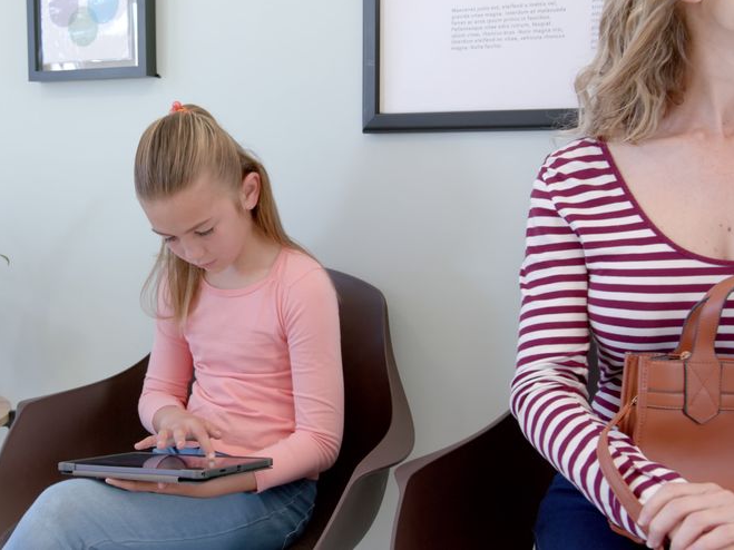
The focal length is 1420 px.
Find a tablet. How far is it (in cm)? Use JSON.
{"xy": [163, 465], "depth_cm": 160.0}
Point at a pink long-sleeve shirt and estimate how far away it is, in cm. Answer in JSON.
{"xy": [260, 369], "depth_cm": 177.8}
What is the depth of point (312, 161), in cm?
195.1
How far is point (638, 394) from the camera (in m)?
1.384
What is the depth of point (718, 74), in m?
1.503
